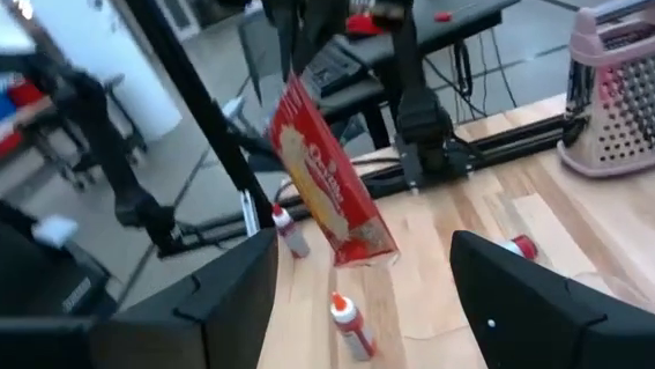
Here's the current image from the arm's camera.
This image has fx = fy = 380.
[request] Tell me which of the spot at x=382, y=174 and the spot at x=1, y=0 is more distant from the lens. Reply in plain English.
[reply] The more distant is the spot at x=1, y=0.
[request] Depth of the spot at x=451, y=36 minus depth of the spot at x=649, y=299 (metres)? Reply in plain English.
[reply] 0.609 m.
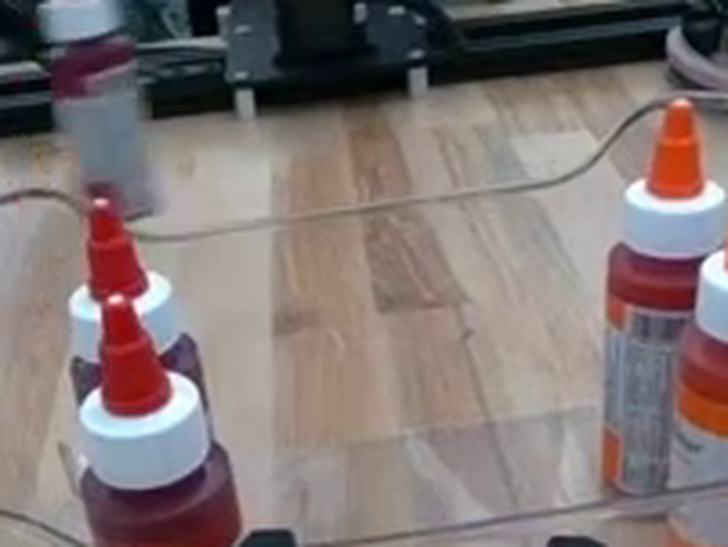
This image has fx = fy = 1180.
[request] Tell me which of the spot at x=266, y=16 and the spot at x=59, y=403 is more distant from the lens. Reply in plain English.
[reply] The more distant is the spot at x=266, y=16.
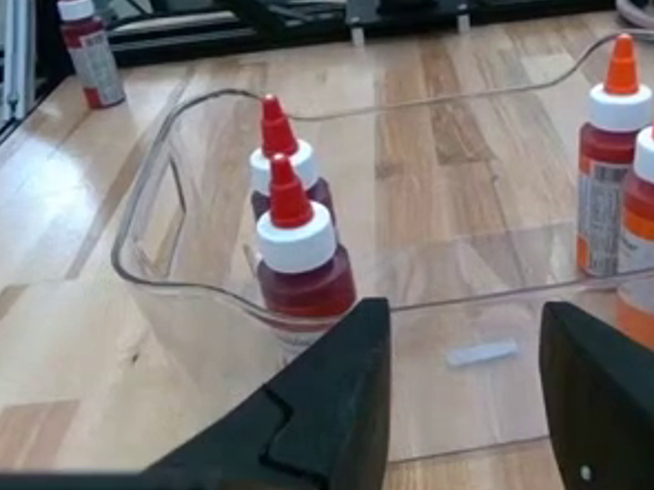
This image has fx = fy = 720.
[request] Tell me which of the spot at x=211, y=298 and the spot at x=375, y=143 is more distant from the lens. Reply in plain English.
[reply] The more distant is the spot at x=375, y=143.
